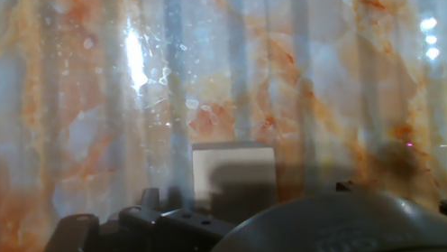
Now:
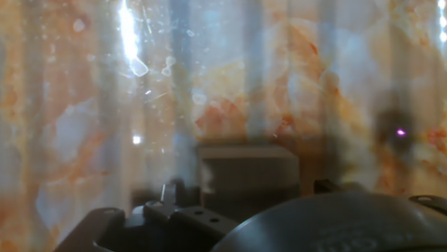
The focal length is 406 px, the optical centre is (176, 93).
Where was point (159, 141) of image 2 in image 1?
[158, 141]
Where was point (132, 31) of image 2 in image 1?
[133, 46]
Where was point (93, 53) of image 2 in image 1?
[100, 66]
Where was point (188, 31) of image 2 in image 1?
[181, 45]
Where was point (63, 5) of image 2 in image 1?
[75, 27]
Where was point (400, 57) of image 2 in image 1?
[367, 63]
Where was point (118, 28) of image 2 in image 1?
[121, 45]
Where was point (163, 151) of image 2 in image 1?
[162, 149]
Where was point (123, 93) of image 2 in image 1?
[126, 100]
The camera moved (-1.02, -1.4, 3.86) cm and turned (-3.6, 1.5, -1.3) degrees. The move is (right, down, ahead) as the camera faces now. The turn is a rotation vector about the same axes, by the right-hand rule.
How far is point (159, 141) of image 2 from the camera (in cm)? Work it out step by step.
Same point in image 1: (158, 141)
Lens distortion: small
Without the rotation = (158, 141) rotated by (3.6, -1.5, 1.3) degrees = (147, 115)
Parallax in y = 115 - 141 = -26 px
Pixels from centre = 115 - 93 = 22 px
Depth = (focal length × move down - pixels from centre × move ahead) / parallax = (406 × (-1.4) - 22 × 3.86) / (-26) = (-568.4 - 84.92) / (-26) = -653.32 / (-26) = 25.1 cm
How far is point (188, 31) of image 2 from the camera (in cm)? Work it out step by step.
Same point in image 1: (181, 45)
Lens distortion: small
Without the rotation = (181, 45) rotated by (3.6, -1.5, 1.3) degrees = (172, 19)
Parallax in x = 172 - 188 = -16 px
Pixels from centre = 172 - 176 = -4 px
Depth = (focal length × move right - pixels from centre × move ahead) / parallax = (406 × (-1.02) - (-4) × 3.86) / (-16) = (-414.12 - (-15.44)) / (-16) = -398.68 / (-16) = 24.9 cm
